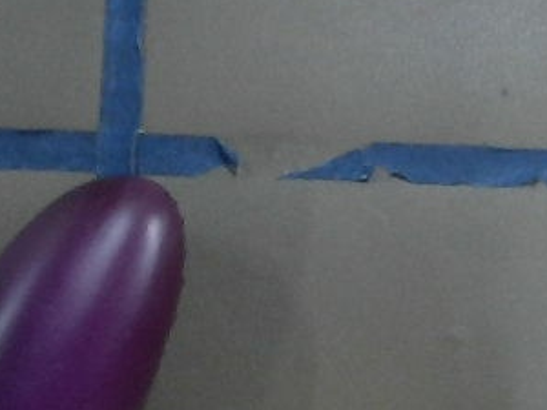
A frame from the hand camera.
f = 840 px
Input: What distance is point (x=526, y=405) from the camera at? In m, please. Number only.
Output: 0.192
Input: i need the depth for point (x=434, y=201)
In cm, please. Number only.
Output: 20.1
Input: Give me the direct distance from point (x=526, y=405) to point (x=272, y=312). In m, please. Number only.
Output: 0.063
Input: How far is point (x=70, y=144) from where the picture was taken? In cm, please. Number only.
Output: 20.3
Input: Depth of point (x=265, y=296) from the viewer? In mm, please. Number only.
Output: 197
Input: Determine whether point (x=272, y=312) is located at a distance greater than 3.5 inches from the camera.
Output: yes
